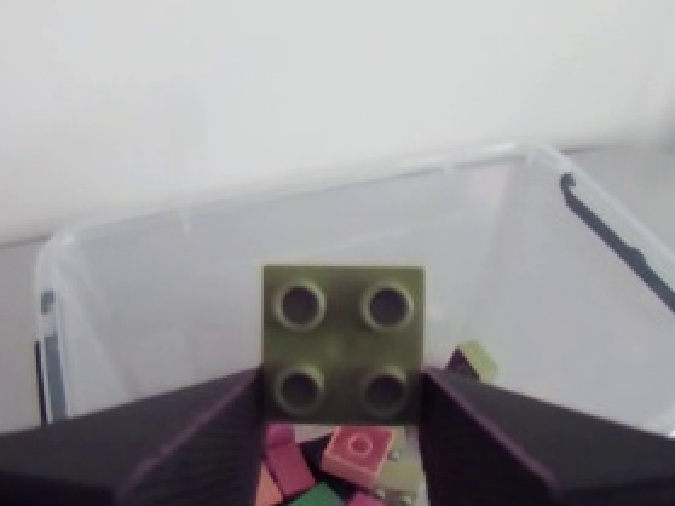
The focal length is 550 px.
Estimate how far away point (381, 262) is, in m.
0.31
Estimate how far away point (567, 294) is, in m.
0.31
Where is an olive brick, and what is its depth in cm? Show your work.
Location: (342, 342)
Edge pixels: (262, 345), (422, 345)
Apparent size = 422 − 262 = 160 px
True size ≈ 3.0 cm
Distance from the camera = focal length × true size / apparent size = 550 × 3.0 / 160 = 10.3 cm
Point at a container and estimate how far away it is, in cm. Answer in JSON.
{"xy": [606, 240], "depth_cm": 28.0}
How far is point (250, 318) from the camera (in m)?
0.29
